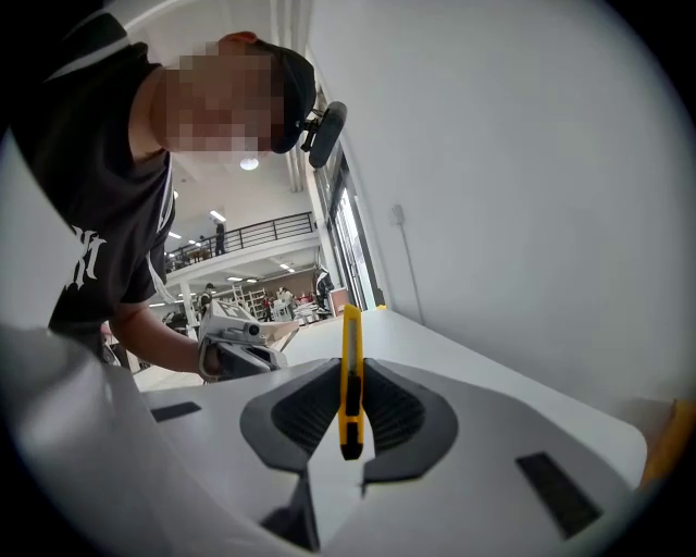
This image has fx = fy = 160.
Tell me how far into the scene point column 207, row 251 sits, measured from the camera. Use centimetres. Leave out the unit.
520.3
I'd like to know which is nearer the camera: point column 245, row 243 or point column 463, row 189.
point column 463, row 189
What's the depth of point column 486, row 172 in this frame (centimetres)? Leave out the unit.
29.8
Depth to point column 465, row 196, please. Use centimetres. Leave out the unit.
38.4
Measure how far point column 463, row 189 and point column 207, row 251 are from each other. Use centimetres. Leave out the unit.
773.9
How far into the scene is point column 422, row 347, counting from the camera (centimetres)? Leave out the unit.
42.4
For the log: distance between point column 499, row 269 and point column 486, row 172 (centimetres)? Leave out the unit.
24.9
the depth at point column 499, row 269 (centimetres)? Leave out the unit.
33.9
